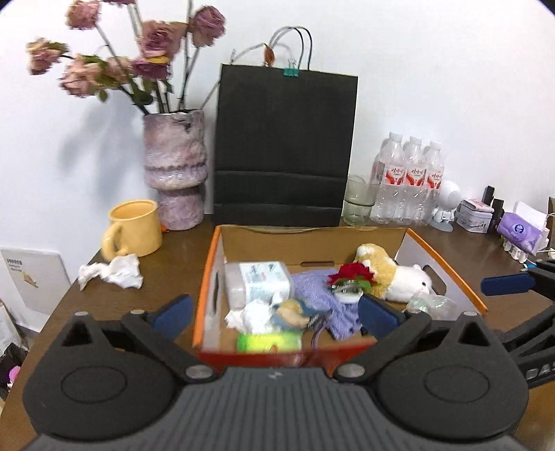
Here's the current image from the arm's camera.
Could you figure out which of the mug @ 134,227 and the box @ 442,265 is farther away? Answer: The mug
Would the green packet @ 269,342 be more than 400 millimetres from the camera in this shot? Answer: Nope
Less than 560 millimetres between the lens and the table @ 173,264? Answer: Yep
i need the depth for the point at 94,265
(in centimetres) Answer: 34.3 centimetres
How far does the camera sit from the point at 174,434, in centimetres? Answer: 3.6 centimetres
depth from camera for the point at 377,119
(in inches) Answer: 21.5 inches
